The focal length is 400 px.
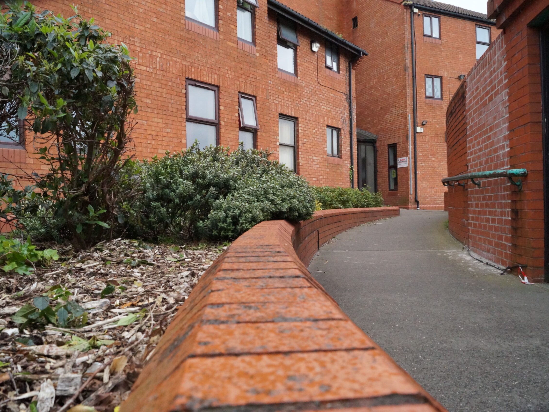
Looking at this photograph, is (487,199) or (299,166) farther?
(299,166)

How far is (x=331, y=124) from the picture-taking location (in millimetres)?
14209

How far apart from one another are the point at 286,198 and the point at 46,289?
9.43 ft

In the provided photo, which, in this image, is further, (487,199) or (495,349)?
(487,199)

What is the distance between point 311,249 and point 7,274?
13.2ft

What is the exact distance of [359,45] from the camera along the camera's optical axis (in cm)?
2119

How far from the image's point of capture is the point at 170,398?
2.12 feet

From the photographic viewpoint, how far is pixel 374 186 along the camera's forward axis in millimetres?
20487

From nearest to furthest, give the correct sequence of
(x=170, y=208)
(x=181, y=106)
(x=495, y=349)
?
(x=495, y=349)
(x=170, y=208)
(x=181, y=106)

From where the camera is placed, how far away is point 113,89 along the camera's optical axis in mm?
3351

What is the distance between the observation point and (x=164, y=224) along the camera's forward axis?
4648 millimetres

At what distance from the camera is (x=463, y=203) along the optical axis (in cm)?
656

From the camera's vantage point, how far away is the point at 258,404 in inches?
24.4

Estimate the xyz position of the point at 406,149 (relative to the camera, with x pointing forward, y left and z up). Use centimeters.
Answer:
(1868, -608, 260)

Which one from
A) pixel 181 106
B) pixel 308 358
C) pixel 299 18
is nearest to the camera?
pixel 308 358

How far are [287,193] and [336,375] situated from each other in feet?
13.6

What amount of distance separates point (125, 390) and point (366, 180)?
1995 centimetres

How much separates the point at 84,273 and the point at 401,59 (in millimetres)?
18753

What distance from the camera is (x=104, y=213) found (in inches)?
148

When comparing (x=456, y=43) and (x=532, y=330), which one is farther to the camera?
(x=456, y=43)

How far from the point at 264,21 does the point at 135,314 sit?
34.9ft

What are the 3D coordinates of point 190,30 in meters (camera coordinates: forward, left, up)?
(8.79, 1.84, 3.81)

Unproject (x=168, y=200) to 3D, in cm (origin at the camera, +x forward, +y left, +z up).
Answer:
(467, 123, 6)
